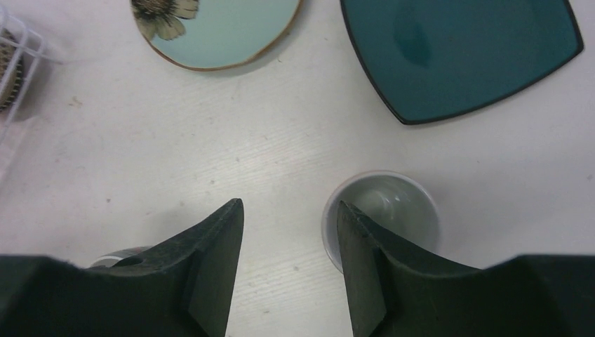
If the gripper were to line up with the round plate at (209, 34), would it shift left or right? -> left
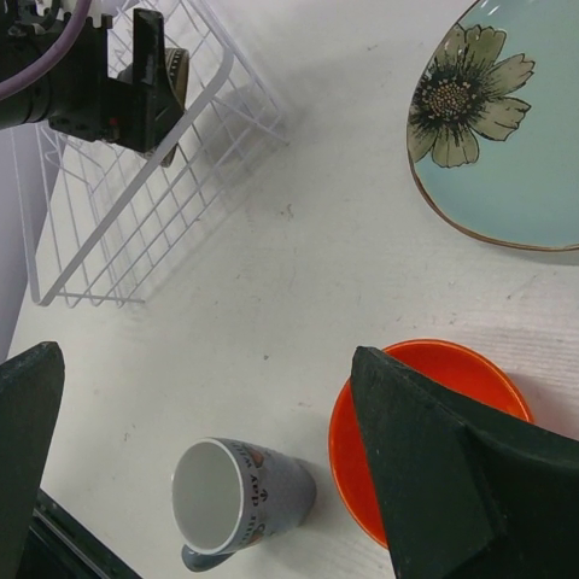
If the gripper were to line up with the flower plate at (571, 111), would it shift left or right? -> right
